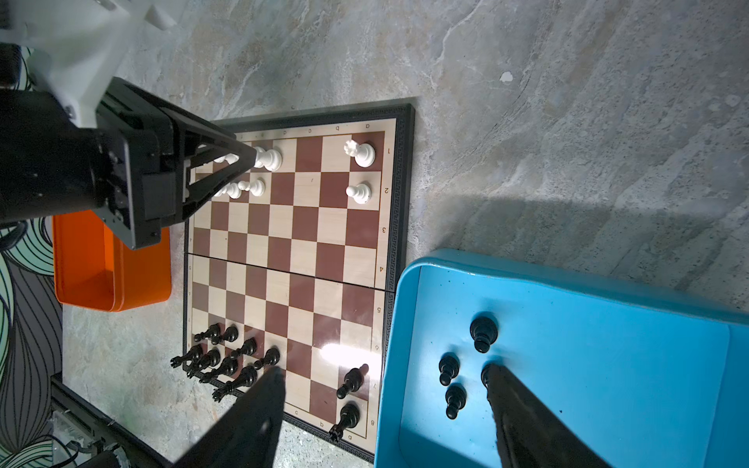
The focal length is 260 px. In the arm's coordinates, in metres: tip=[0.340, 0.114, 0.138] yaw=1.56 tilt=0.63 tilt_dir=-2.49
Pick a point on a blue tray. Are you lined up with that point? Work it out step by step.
Blue tray: pixel (607, 365)
Where the gripper would land if it went straight down: (447, 300)
Offset right in the image ≈ 0.102 m
Offset up in the image ≈ -0.030 m
Image right, in the arm's axes = (cos(yaw), sin(yaw)) = (cos(1.56), sin(1.56)) = (0.011, 1.000)
Image up, in the arm's axes = (-sin(yaw), cos(yaw)) = (-1.000, 0.011)
Move = offset right * image right + offset up * image up = 0.102 * (0.011, 1.000) + (-0.030) * (-1.000, 0.011) = (0.031, 0.102) m
New position = tip + move = (0.340, 0.114) + (0.031, 0.102) = (0.371, 0.216) m
Distance to move = sqrt(0.031^2 + 0.102^2) = 0.107 m
Lined up (within 0.02 m)? 0.107 >= 0.02, so no
